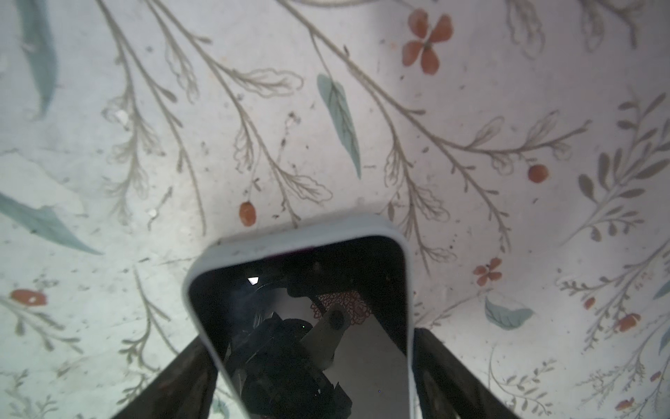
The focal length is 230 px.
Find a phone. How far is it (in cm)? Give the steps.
Position in the image: (296, 300)
Endpoints: (195, 323), (410, 316)
Apparent size = sqrt((410 - 195)**2 + (323 - 316)**2) = 215 px
Actual size ~ 7.3 cm
Depth = focal length * actual size / apparent size = 230 * 7.3 / 215 = 7.8 cm
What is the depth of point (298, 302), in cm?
7.7
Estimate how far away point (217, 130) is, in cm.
6.5
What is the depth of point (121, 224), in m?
0.073
